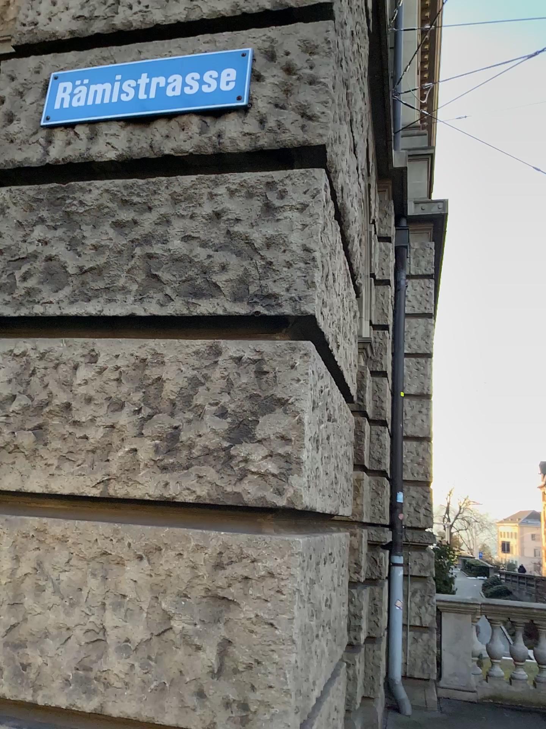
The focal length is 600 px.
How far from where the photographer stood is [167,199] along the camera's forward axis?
1812 millimetres

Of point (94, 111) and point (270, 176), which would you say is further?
point (94, 111)

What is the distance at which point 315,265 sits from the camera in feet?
5.54

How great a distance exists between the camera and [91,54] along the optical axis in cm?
207

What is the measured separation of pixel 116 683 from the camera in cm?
147

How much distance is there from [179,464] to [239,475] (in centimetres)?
17

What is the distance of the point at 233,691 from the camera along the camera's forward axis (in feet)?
4.60

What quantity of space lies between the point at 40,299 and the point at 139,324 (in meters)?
0.31

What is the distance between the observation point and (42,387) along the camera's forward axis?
174 cm

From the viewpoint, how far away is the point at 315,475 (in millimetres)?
1754

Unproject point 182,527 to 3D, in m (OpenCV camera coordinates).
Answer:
(-0.23, 0.43, 1.54)

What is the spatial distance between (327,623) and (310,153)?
145 centimetres

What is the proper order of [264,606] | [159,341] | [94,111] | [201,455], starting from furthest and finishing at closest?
[94,111], [159,341], [201,455], [264,606]

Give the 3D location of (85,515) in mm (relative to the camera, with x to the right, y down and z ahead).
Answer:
(-511, 434, 1652)

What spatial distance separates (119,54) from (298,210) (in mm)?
893

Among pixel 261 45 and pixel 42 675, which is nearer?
pixel 42 675

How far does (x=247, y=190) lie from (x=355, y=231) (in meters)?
0.33

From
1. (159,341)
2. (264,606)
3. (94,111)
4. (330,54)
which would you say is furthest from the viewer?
(94,111)

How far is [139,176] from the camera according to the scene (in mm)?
1895

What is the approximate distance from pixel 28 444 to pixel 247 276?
777 mm

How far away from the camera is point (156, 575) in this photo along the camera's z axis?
152 cm

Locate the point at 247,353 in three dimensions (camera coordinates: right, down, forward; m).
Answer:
(-0.07, -0.01, 1.61)

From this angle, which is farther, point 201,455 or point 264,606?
point 201,455
